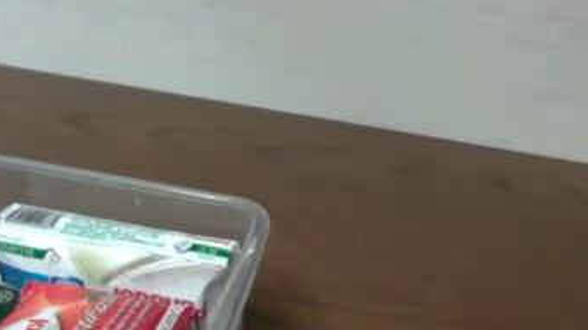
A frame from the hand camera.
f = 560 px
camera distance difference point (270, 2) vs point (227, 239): 0.298 metres
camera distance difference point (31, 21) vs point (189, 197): 0.364 metres
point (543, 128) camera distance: 0.573 metres
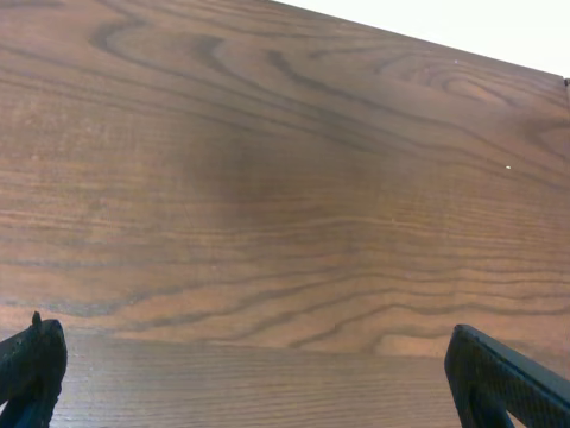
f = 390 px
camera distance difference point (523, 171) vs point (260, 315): 0.139 metres
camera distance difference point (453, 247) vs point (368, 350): 0.058 metres
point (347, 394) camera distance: 0.329 metres
